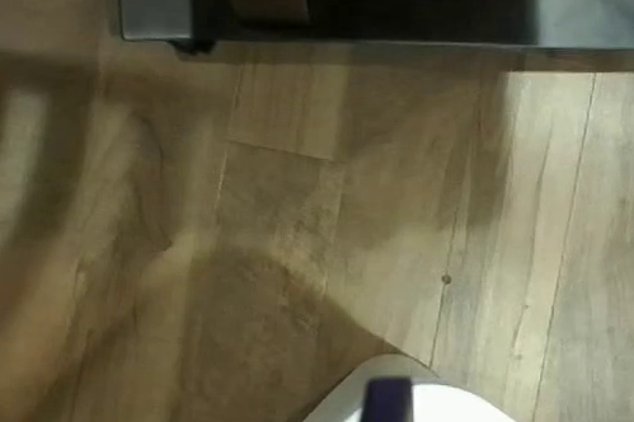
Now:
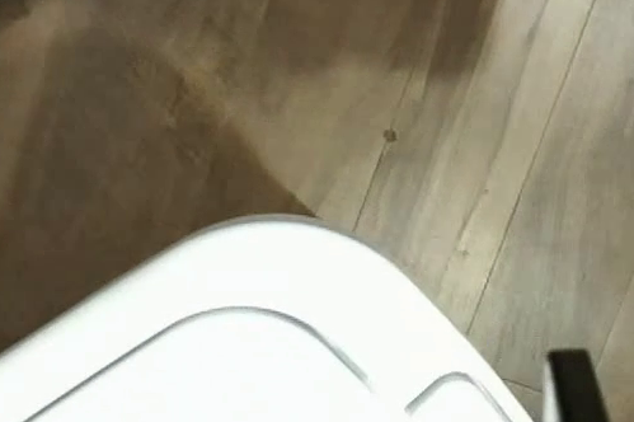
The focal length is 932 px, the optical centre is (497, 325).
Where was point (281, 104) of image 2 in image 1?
[362, 272]
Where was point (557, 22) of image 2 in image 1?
[557, 168]
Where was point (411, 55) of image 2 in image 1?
[451, 216]
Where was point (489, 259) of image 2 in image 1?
[539, 358]
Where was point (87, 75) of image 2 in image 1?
[218, 280]
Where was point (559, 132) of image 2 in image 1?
[576, 250]
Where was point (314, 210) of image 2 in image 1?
[400, 347]
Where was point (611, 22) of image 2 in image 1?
[599, 159]
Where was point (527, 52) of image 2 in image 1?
[540, 195]
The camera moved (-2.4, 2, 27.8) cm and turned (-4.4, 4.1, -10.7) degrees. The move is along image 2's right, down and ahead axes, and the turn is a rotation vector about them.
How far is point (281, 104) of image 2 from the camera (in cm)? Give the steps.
In image 1: (362, 272)
Lens distortion: small
Corrected for the turn = (362, 272) rotated by (4.4, -4.1, 10.7) degrees = (311, 168)
Parallax in y = 168 - 104 = 64 px
Pixels from centre = 168 - 325 = -157 px
Depth = (focal length · move down - pixels from centre · move ahead) / parallax = (932 · 2 - (-157) · 27.8) / 64 = (1864 - (-4364.6)) / 64 = 6228.6 / 64 = 97.3 cm
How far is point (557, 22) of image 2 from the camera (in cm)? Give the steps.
In image 1: (557, 168)
Lens distortion: small
Corrected for the turn = (557, 168) rotated by (4.4, -4.1, 10.7) degrees = (526, 102)
Parallax in y = 102 - 22 = 80 px
Pixels from centre = 102 - 325 = -223 px
Depth = (focal length · move down - pixels from centre · move ahead) / parallax = (932 · 2 - (-223) · 27.8) / 80 = (1864 - (-6199.4)) / 80 = 8063.4 / 80 = 100.8 cm
